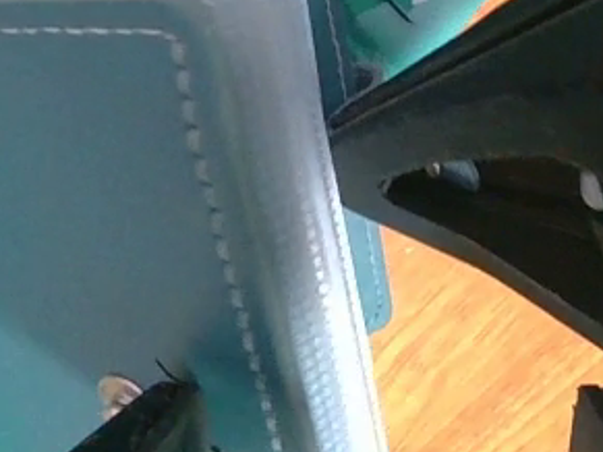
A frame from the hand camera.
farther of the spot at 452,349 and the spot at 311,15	the spot at 452,349
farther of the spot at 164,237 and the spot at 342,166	the spot at 342,166
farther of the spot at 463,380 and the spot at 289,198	the spot at 463,380
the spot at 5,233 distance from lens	11.0 centimetres
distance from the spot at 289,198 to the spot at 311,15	7.1 centimetres
